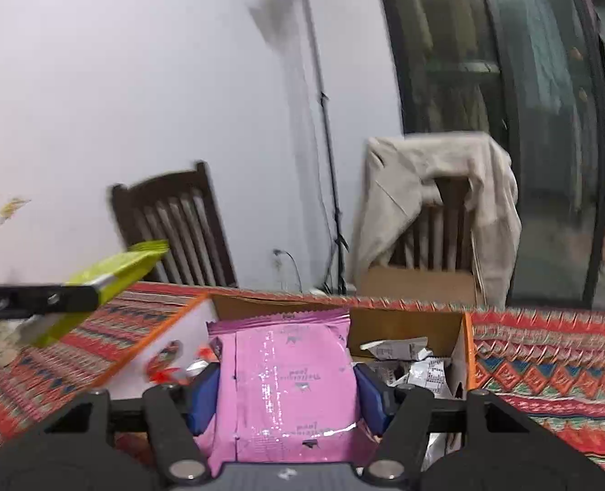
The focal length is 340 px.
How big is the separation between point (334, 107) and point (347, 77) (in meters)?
0.179

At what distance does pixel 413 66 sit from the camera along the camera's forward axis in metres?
1.587

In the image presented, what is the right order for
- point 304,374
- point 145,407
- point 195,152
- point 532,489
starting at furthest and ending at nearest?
point 195,152
point 304,374
point 145,407
point 532,489

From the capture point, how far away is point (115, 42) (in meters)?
0.763

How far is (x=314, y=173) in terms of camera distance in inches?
71.52

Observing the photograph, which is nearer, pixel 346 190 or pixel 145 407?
pixel 145 407

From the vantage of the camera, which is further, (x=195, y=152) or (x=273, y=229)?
(x=273, y=229)

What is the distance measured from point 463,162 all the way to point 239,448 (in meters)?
1.040

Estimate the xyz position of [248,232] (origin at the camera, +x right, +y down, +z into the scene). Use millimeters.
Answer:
(-229, -59, 1428)

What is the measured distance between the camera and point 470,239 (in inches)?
39.21

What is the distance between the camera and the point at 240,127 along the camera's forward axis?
1368 mm

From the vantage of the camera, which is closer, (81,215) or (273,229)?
(81,215)

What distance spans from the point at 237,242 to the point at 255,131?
52.5 centimetres

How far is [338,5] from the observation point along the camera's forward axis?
1435 millimetres

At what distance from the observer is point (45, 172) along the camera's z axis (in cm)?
62.3

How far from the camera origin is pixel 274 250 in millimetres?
1626

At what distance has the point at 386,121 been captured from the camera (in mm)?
1592

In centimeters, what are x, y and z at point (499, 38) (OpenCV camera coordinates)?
(100.2, -110.4, 127.8)

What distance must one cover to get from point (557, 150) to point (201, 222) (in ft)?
6.777

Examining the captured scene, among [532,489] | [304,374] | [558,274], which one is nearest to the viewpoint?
[532,489]

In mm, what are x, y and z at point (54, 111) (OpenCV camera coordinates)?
(-602, -361, 627)

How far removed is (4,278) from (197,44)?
3.411ft

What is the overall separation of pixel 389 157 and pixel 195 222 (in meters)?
0.663
